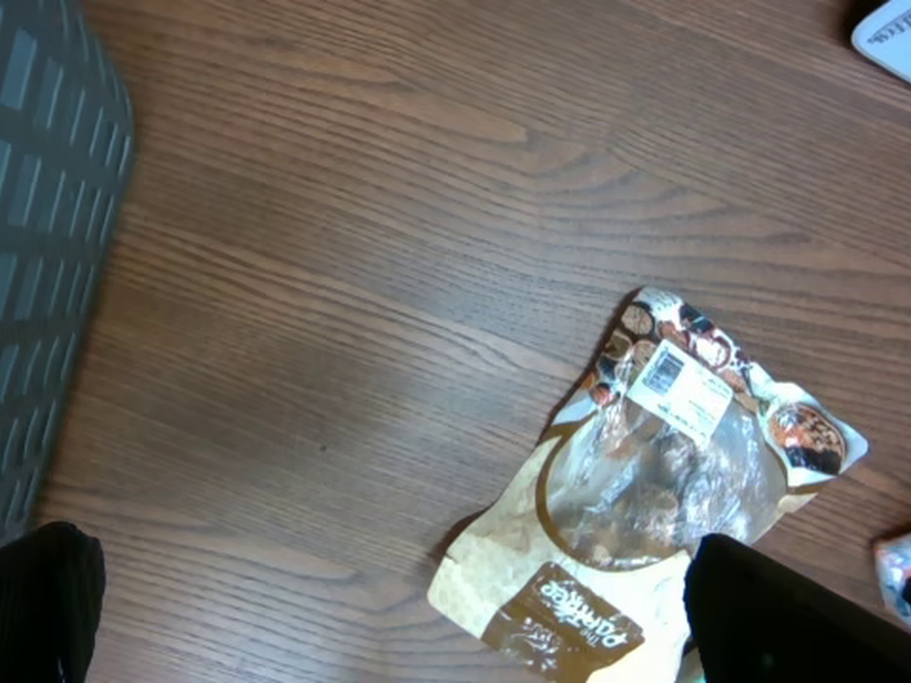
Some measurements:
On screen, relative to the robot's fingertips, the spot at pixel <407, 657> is lower.
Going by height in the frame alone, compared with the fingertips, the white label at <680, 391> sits higher.
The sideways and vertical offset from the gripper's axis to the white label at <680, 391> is 16 cm to the right and 10 cm down.
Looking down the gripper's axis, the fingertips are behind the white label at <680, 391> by 23 cm.
